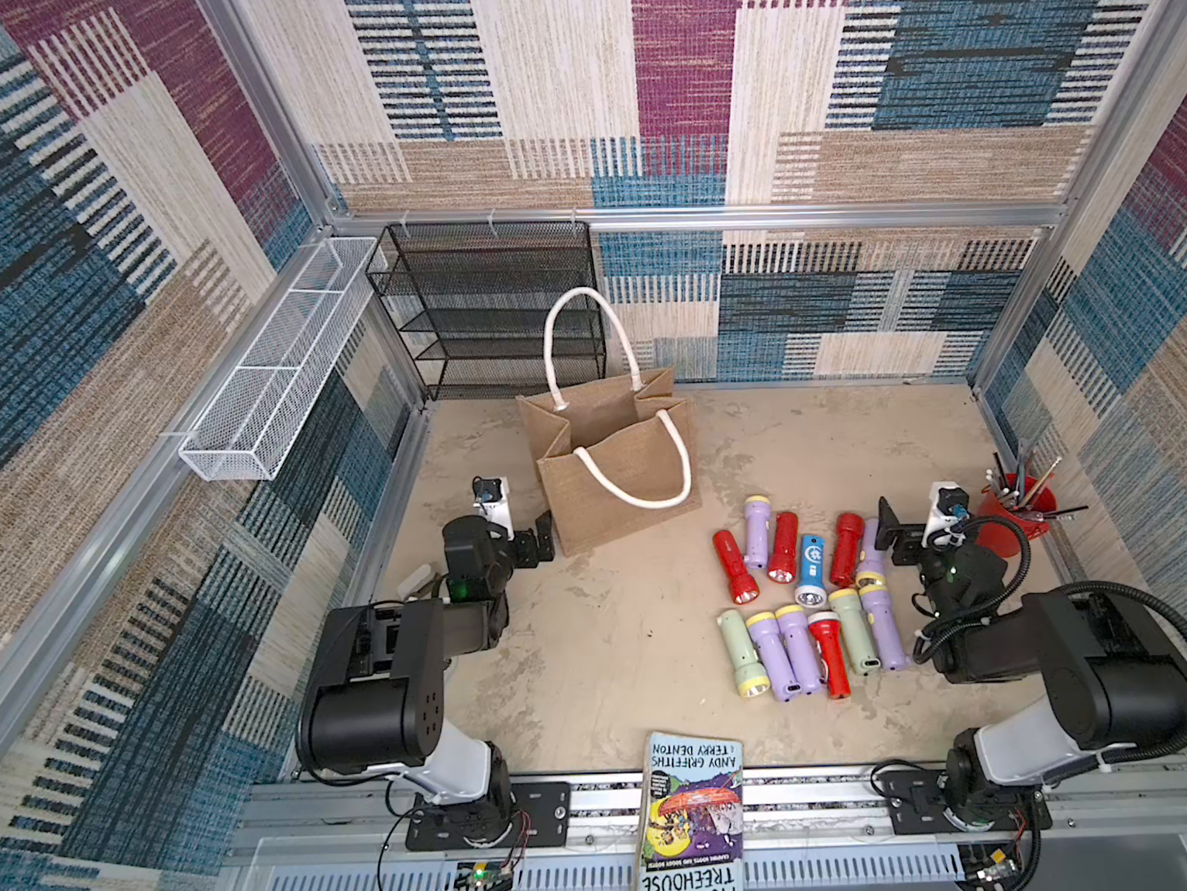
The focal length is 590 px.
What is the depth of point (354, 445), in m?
1.034
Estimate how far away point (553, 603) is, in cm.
93.7
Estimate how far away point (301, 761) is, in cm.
44.4
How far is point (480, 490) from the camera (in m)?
0.802
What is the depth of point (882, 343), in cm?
120.7
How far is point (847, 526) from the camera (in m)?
0.985
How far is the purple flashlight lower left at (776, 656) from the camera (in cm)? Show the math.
Actual size ≈ 12.8 cm
Opposite edges: (758, 613), (794, 700)
Size in pixels = √((794 − 758)² + (700 − 613)²) = 94 px
Distance = focal length × actual size / size in pixels = 590 × 12.8 / 94 = 80.3 cm
